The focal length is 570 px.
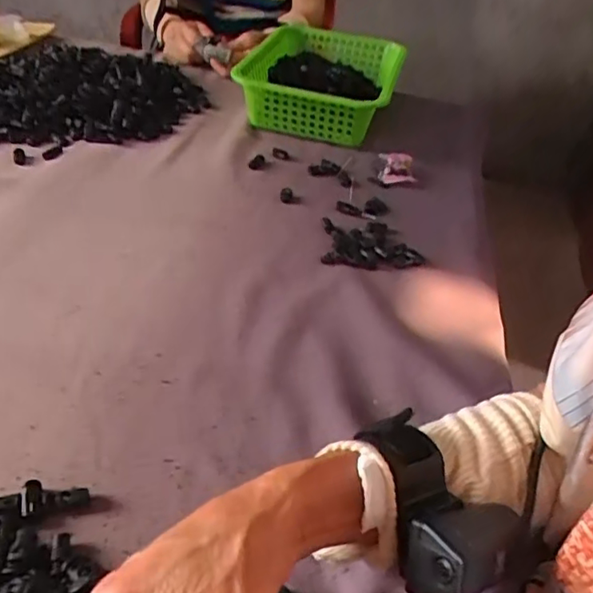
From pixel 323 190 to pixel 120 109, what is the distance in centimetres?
29.8

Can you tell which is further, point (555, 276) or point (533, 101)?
point (555, 276)

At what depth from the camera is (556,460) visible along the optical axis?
327 millimetres

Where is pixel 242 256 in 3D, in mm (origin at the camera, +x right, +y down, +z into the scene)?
(-58, -43, 617)

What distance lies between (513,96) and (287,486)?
144.5 centimetres

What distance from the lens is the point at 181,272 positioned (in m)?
0.583

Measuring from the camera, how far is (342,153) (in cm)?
80.2

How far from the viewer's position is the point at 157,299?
54.9 centimetres

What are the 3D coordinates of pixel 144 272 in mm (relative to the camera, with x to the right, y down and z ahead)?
(-153, -25, 576)

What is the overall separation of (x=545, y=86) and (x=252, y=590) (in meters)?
1.614

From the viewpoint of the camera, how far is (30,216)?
617 millimetres

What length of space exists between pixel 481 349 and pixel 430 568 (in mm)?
318

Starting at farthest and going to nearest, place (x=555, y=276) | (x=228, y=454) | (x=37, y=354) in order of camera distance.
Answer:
(x=555, y=276) > (x=37, y=354) > (x=228, y=454)

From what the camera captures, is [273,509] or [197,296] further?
[197,296]

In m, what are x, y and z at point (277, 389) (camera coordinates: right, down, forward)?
(-0.015, 0.075, 0.464)

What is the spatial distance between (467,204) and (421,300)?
0.745 feet

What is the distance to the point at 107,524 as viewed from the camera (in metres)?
0.369

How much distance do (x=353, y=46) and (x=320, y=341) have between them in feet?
2.283

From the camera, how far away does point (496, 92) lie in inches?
55.67

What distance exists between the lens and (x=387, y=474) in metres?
0.276

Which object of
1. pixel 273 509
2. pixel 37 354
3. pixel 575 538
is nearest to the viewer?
pixel 273 509

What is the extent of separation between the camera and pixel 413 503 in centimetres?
28.2
